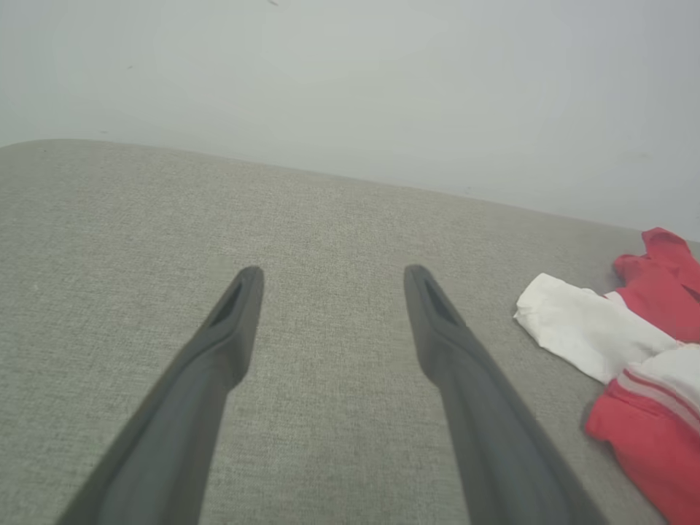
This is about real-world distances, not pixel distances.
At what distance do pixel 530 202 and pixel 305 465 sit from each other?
2.078 feet

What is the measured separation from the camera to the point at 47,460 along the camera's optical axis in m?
0.159

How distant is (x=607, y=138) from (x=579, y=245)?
1.022 ft

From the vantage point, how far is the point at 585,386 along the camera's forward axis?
24.5cm

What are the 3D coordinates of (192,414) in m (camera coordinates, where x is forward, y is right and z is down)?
(0.063, -0.028, 0.027)

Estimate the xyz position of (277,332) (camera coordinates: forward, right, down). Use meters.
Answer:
(0.231, -0.047, 0.045)

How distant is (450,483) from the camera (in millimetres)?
186

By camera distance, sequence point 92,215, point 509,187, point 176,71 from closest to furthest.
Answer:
1. point 92,215
2. point 176,71
3. point 509,187

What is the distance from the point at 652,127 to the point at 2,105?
106.8cm

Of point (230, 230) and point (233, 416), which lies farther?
point (230, 230)

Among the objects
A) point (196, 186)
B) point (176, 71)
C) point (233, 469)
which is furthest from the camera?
point (176, 71)

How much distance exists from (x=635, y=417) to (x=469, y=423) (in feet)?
0.657

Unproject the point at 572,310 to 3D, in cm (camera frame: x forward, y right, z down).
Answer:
(27.0, 16.8, 3.7)

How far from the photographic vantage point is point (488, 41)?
1.622ft

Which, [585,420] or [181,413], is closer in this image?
[181,413]

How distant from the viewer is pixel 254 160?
59.9 cm

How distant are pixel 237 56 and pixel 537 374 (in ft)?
1.770

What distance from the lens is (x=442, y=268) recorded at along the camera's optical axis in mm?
315

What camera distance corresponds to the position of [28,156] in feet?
1.191

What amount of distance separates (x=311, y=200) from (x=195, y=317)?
0.190m

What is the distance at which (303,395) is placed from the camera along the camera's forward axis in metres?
0.204

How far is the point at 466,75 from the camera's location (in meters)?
0.522

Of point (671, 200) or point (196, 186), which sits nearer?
point (196, 186)
